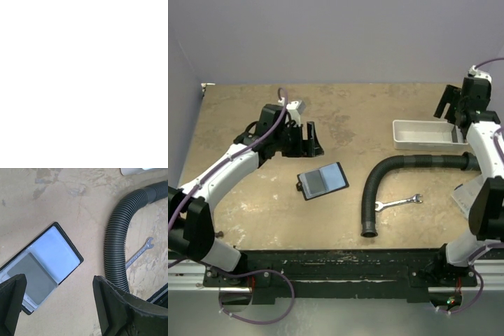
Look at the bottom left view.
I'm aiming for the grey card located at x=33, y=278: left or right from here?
left

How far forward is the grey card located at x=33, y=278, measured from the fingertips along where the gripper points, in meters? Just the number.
0.068

